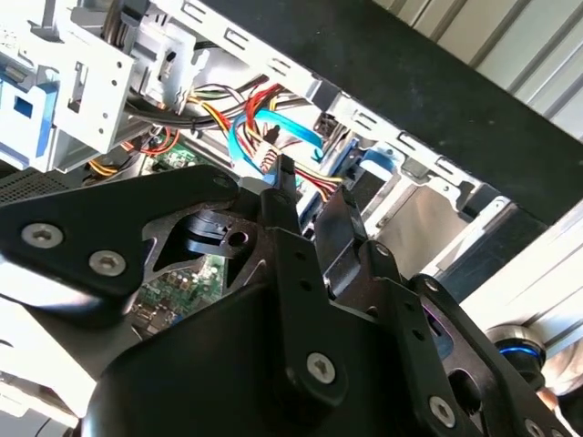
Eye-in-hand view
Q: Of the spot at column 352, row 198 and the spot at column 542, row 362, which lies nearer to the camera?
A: spot at column 352, row 198
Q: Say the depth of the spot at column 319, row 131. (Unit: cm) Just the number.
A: 30.4
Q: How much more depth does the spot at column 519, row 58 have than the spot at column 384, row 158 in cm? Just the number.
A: 10.4
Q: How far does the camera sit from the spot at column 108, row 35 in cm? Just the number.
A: 19.0
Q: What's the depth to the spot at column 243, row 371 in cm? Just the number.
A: 6.5
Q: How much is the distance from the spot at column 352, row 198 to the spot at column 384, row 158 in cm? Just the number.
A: 4.4
